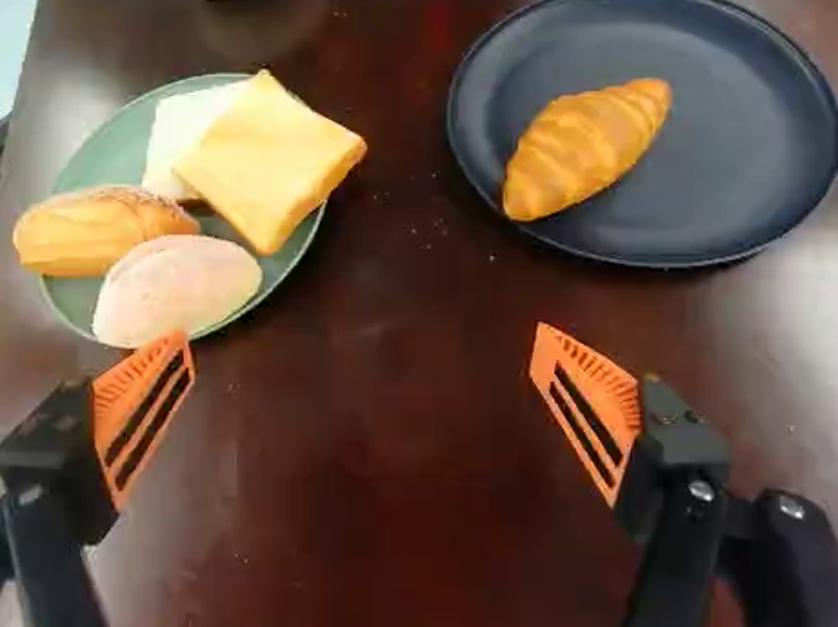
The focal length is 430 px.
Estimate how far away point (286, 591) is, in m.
0.24
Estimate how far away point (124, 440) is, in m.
0.13
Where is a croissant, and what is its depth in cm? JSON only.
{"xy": [589, 151], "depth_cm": 26.7}
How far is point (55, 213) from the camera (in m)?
0.31
